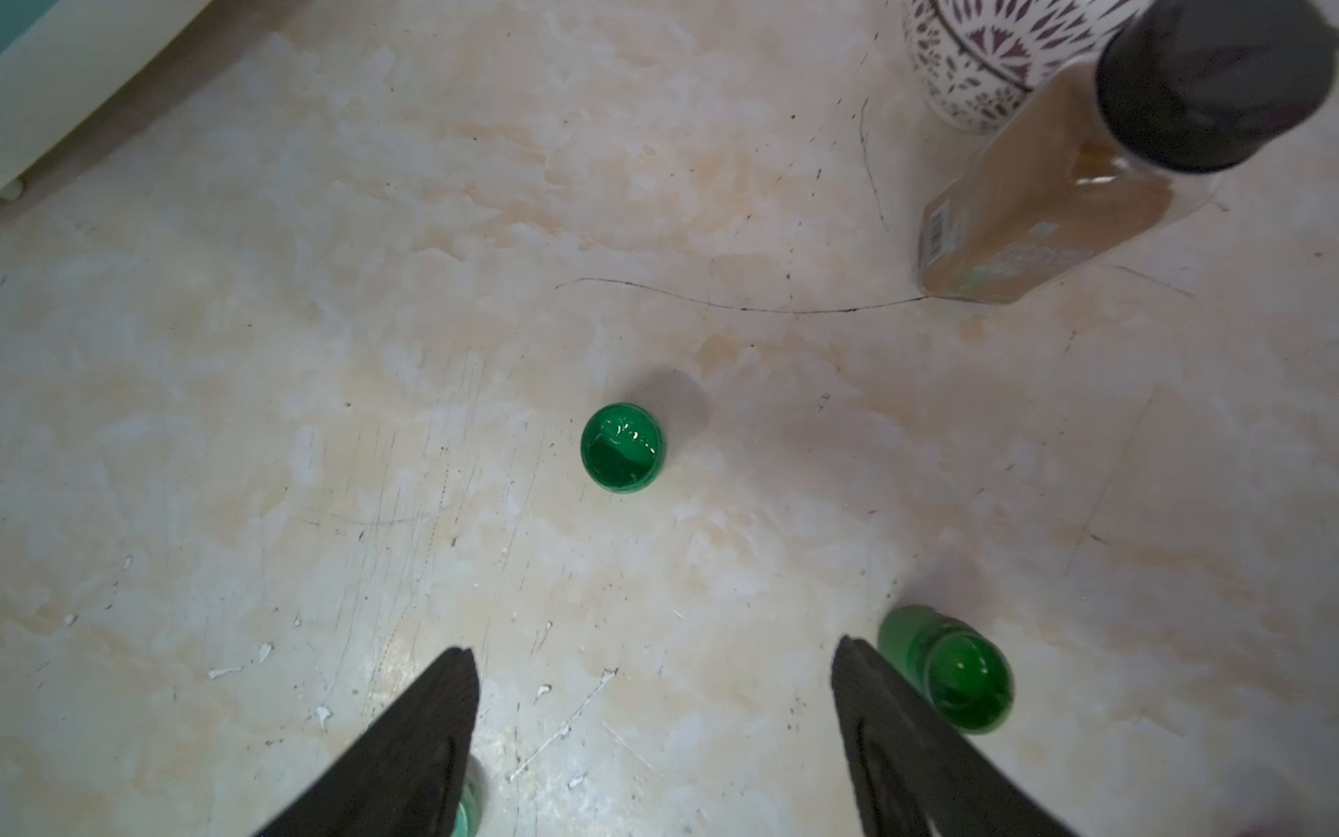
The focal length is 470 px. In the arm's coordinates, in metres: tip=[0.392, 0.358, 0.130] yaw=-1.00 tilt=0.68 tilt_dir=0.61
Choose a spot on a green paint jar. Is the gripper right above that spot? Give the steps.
Green paint jar: at (955, 667)
Going straight down, the gripper lands at: (663, 590)
Offset right in the picture ≈ 0.100 m
Offset up in the picture ≈ -0.018 m
Picture right, in the arm's axes = (cos(yaw), sin(yaw)) = (cos(-1.00), sin(-1.00)) = (0.540, -0.841)
Picture up, in the arm's axes = (-sin(yaw), cos(yaw)) = (0.841, 0.540)
Move = offset right × picture right + offset up × picture up = 0.100 × (0.540, -0.841) + (-0.018) × (0.841, 0.540) = (0.039, -0.094) m
Target = tip + move = (0.392, 0.358) + (0.039, -0.094) = (0.431, 0.264) m
Distance to move = √(0.039² + (-0.094)²) = 0.102 m
Lined up (within 0.02 m)? 0.102 ≥ 0.02, so no
